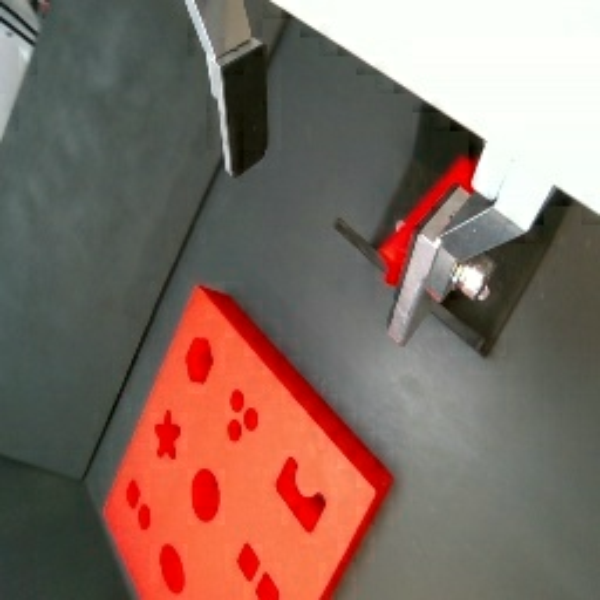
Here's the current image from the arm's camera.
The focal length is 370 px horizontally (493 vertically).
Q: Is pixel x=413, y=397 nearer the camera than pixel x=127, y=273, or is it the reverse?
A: pixel x=413, y=397
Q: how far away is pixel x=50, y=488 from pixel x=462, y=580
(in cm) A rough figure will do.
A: 50
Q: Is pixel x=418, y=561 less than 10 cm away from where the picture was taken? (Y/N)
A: N.
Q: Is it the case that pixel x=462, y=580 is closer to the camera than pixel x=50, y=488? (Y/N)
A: Y.
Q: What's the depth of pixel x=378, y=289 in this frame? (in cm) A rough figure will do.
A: 33
